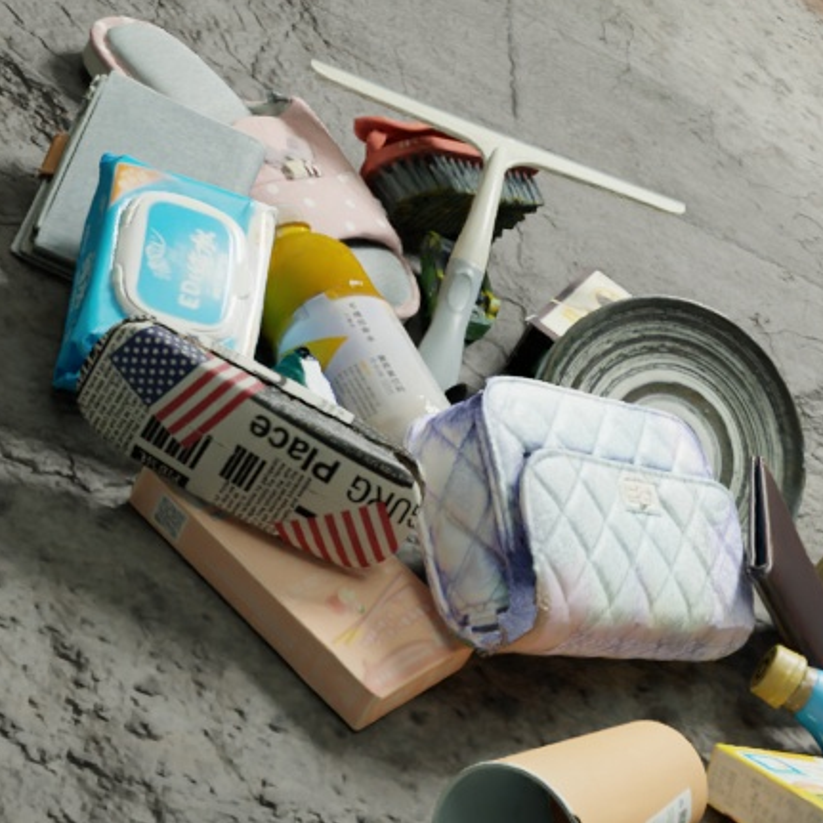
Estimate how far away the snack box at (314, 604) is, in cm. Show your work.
Edge pixels: (145, 470), (390, 713)
True size ≈ 16.1 cm
Size in the image = √((390 - 145)² + (713 - 470)²) = 345 px
Focal length ≈ 1750 px
Distance = focal length · true size / size in the image = 1750 · 16.1 / 345 = 81.7 cm
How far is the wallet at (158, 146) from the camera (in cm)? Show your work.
Edge pixels: (155, 90), (67, 279)
True size ≈ 11.2 cm
Size in the image = √((155 - 67)² + (279 - 90)²) = 208 px
Distance = focal length · true size / size in the image = 1750 · 11.2 / 208 = 94.2 cm
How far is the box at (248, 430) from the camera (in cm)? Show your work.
Edge pixels: (87, 357), (412, 531)
True size ≈ 16.7 cm
Size in the image = √((412 - 87)² + (531 - 357)²) = 369 px
Distance = focal length · true size / size in the image = 1750 · 16.7 / 369 = 79.2 cm
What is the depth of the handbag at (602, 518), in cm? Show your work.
Edge pixels: (418, 527), (742, 527)
True size ≈ 16.2 cm
Size in the image = 742 - 418 = 324 px
Distance = focal length · true size / size in the image = 1750 · 16.2 / 324 = 87.5 cm
